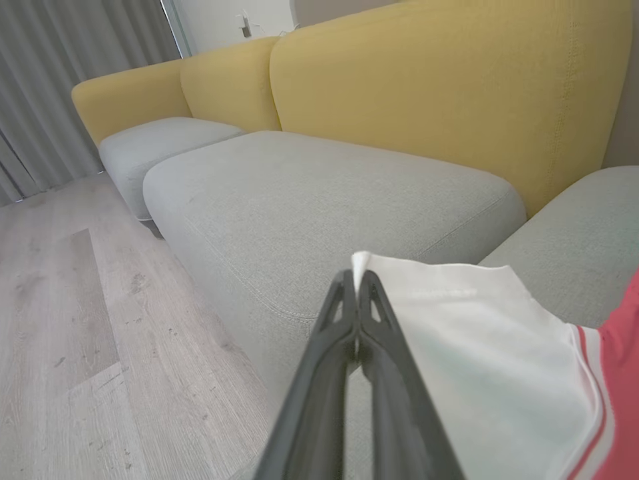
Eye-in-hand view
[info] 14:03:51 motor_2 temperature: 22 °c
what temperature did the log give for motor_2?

22 °c

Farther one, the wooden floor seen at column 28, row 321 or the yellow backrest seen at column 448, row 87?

wooden floor

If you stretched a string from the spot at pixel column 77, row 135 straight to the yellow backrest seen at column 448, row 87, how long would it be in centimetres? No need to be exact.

301

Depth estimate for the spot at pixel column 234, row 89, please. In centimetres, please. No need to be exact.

160

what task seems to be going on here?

the gripper seems to be picking up or handling a piece of fabric by the sofa.

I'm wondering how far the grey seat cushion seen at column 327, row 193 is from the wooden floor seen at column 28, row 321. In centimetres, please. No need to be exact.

121

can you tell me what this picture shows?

a gripper holds the edge of some white and red fabric in front of a yellow and grey sofa, with a wood-look floor and grey curtains off to the left.

